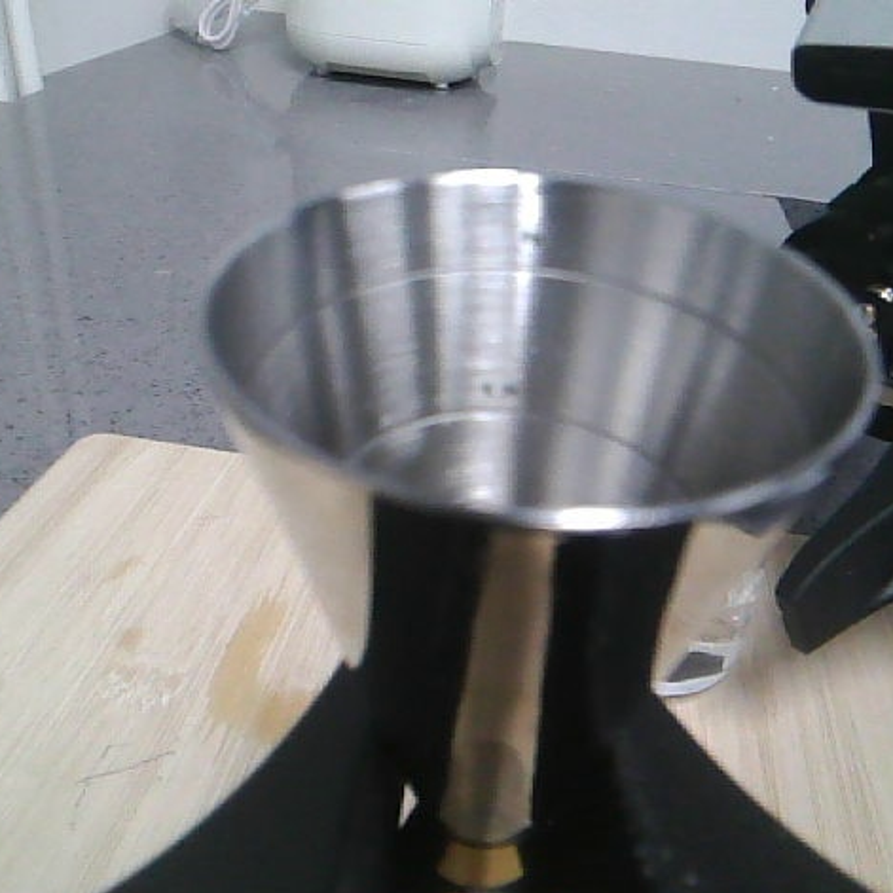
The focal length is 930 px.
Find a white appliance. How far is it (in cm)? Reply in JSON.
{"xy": [393, 29], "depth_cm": 89.2}
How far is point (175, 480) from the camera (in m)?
0.304
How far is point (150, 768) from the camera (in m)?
0.211
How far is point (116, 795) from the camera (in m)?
0.204
